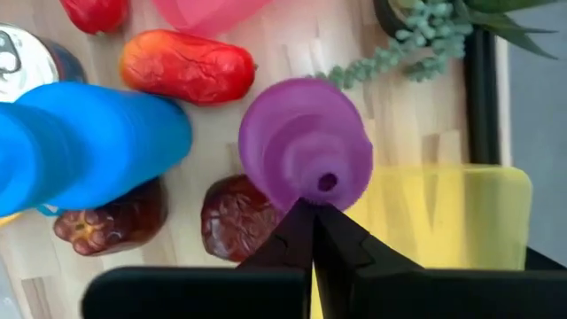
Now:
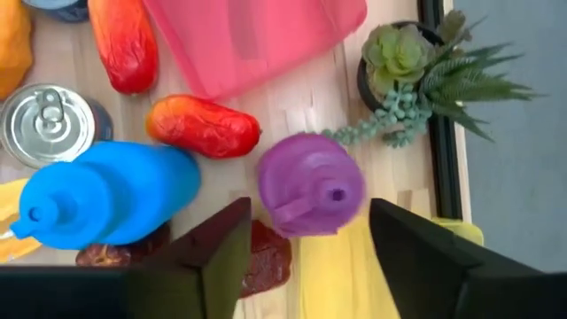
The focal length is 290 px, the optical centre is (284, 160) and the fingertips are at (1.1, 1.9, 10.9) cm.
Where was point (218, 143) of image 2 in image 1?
[205, 86]
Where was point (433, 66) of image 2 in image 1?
out of view
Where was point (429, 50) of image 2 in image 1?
out of view
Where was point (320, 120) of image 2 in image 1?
[328, 54]
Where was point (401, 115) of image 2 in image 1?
[431, 35]
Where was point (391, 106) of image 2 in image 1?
[417, 24]
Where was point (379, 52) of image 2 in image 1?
out of view
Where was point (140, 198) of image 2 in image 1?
[100, 157]
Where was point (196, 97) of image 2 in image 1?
[174, 30]
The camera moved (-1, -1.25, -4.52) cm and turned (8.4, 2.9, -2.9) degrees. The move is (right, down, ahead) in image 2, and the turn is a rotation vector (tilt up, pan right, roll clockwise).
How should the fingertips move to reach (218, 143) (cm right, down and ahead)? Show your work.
In image 1: (205, 86)
Lens distortion: small
With the camera's turn undone = (205, 86) rotated by (-8.4, -2.9, 2.9) degrees = (194, 125)
Shift in x = 194 - 218 = -24 px
Pixels from centre = 194 - 284 = -90 px
Depth = (focal length · move right - pixels from centre · move ahead) / shift = (290 · (-1) - (-90) · (-4.52)) / (-24) = (-290 - 406.8) / (-24) = -696.8 / (-24) = 29.0 cm
Right of the camera = (x - centre x) · depth / focal length = (218 - 284) · 29.0 / 290 = -6.6 cm
Down from the camera = (y - centre y) · depth / focal length = (143 - 160) · 29.0 / 290 = -1.7 cm
From the fingertips = (right, down, depth) - fingertips = (-6.6, -1.7, 29.0) - (1.1, 1.9, 10.9) = (-7.7, -3.6, 18.1) cm
Would the fingertips close on that exact spot? no
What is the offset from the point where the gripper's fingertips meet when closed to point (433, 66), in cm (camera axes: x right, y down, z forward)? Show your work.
In image 1: out of view, so can't triangulate
Estimated depth ≈ 26.5 cm
Right of the camera ≈ 13.8 cm
Down from the camera ≈ -8.7 cm
From the fingertips = (right, down, depth) - fingertips = (13.8, -8.7, 26.5) - (1.1, 1.9, 10.9) = (12.7, -10.6, 15.6) cm
Would the fingertips close on that exact spot? no
